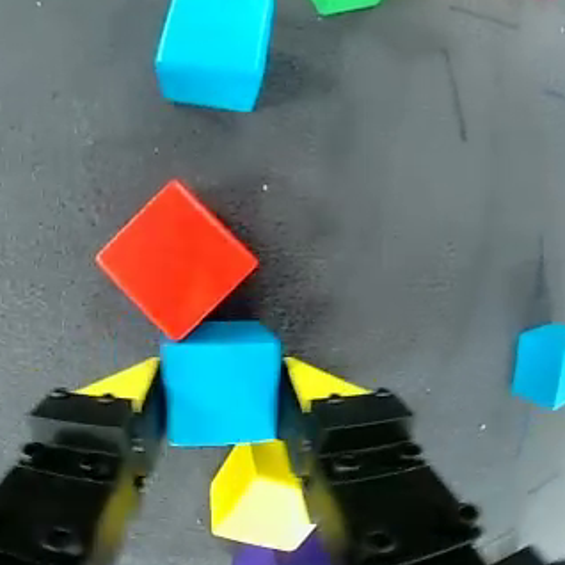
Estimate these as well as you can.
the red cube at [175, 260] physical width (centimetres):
3.0
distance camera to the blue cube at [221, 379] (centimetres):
8.7
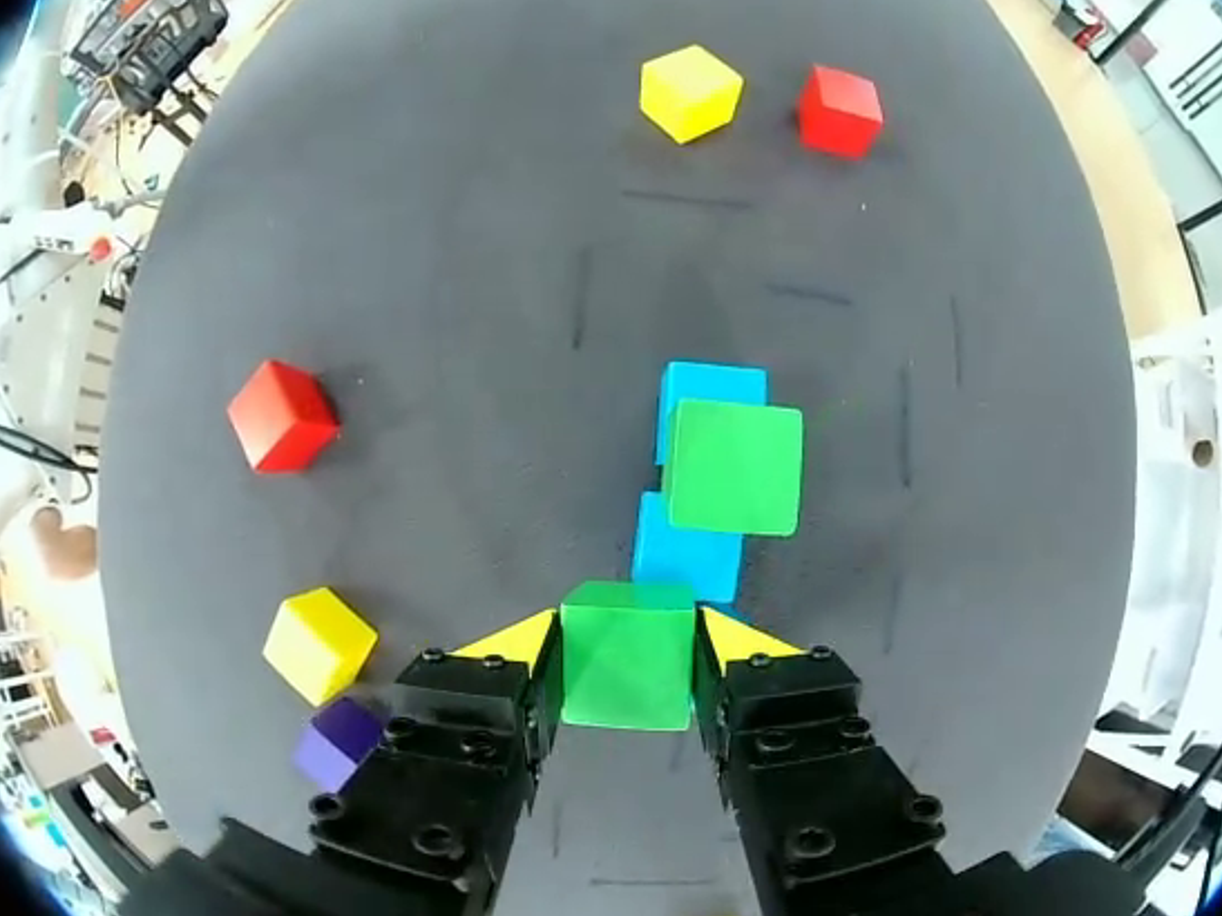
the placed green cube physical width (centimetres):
3.1
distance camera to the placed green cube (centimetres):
10.4
